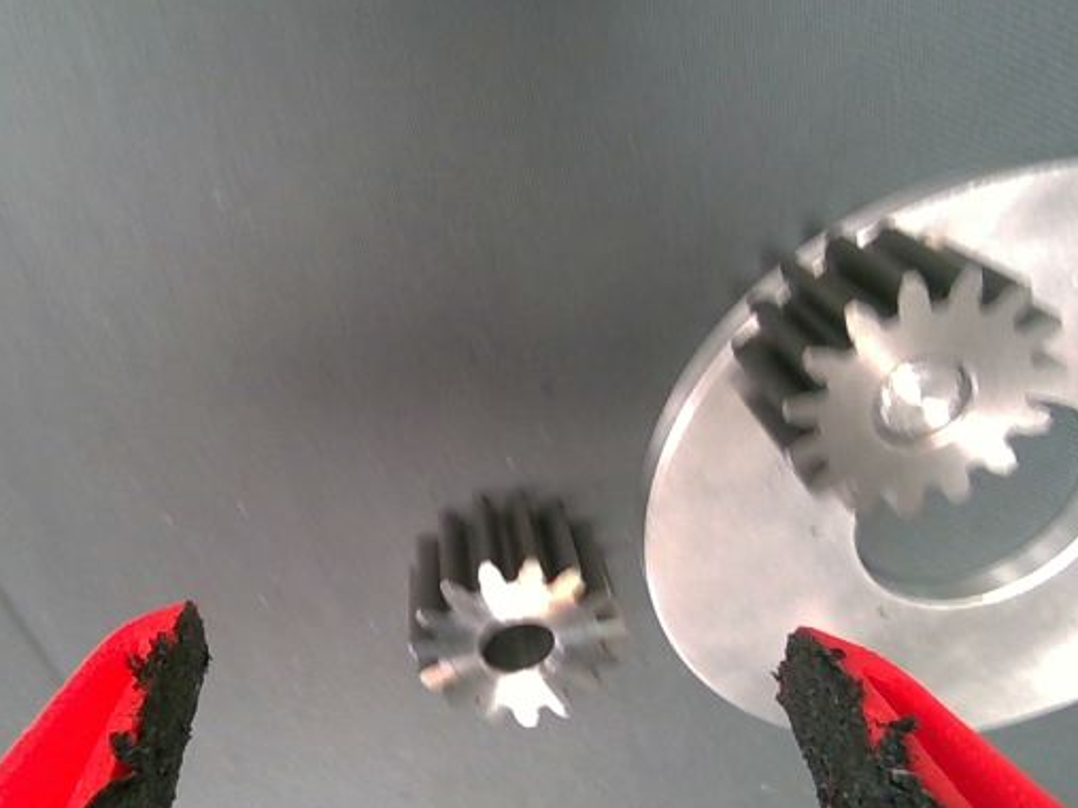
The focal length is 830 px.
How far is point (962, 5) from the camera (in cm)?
12.9
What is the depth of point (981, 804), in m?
0.066
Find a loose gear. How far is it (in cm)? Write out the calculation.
Position in the image: (519, 638)
Opposite edges: (475, 504), (540, 711)
Apparent span = sqrt((540 - 475)**2 + (711 - 504)**2) = 217 px
Real span ~ 4.4 cm
Depth = focal length * real span / apparent span = 830 * 4.4 / 217 = 16.8 cm
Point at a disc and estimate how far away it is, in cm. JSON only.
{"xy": [745, 570], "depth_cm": 17.2}
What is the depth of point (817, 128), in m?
0.138
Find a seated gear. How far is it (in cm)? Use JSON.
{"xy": [911, 390], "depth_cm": 12.1}
